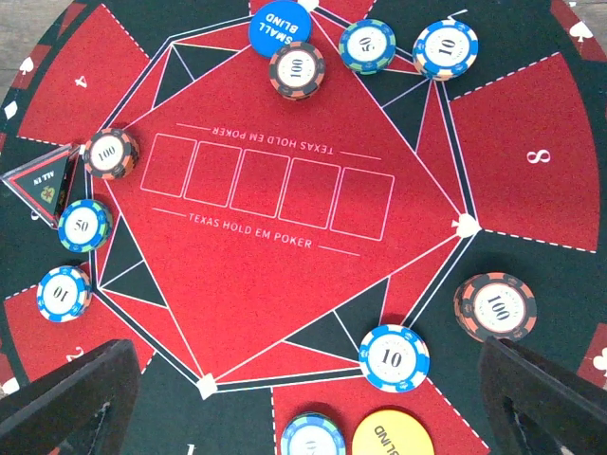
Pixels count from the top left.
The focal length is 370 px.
**If this image were shown on a transparent display and viewed from its back, is the blue-and-white chip at (393, 354) to the right or left of the blue disc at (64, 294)?**
left

**If the camera were centred on the blue-and-white chip at (393, 354) and should pan to centre the blue disc, which pan direction would be an error, right or left?**
right

